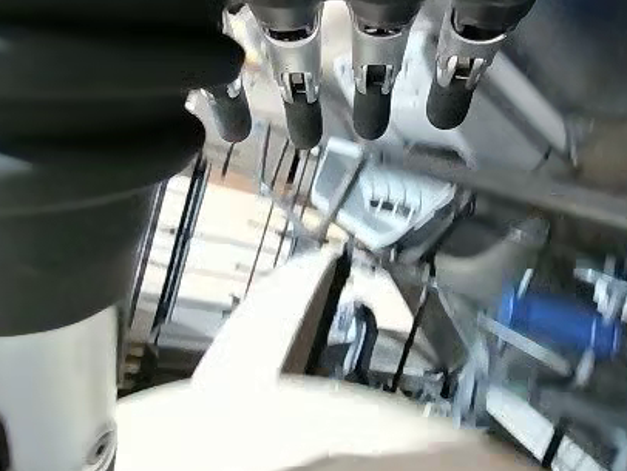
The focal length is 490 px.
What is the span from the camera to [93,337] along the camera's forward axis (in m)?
0.068

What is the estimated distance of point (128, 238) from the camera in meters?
0.065

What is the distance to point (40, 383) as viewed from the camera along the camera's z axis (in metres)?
0.064

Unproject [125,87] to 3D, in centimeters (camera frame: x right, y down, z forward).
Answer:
(-1.9, -1.5, 5.1)

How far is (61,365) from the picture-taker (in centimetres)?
6.4

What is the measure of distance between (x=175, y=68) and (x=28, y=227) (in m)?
0.024

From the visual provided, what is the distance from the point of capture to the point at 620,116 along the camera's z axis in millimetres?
82

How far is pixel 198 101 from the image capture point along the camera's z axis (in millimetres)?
254

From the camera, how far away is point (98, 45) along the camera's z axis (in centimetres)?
4.7

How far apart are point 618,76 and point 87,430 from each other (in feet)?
0.305

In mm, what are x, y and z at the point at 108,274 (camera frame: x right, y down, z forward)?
(-27, 5, 64)

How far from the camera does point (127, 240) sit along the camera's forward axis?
0.065m

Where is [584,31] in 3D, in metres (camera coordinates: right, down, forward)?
(0.055, -0.041, 0.104)

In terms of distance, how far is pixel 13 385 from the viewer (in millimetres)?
62
